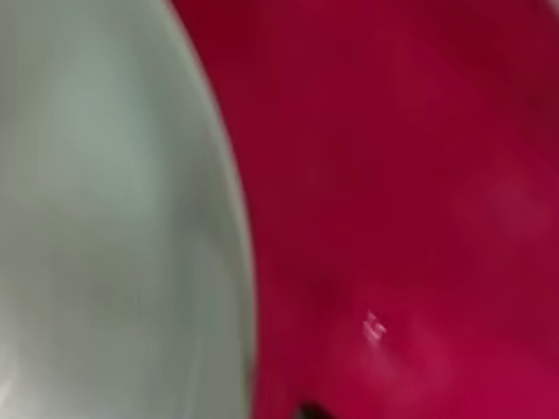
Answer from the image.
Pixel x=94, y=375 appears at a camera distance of 138 millimetres.
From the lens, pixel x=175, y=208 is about 130 millimetres away.
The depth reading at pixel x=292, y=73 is 129 millimetres.
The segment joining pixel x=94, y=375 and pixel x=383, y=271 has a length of 55 millimetres.
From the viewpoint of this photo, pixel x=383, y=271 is 130 millimetres away.
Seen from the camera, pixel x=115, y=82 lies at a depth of 129 millimetres.
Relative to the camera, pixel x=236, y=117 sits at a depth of 132 millimetres.
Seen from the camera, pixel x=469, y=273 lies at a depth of 127 millimetres.
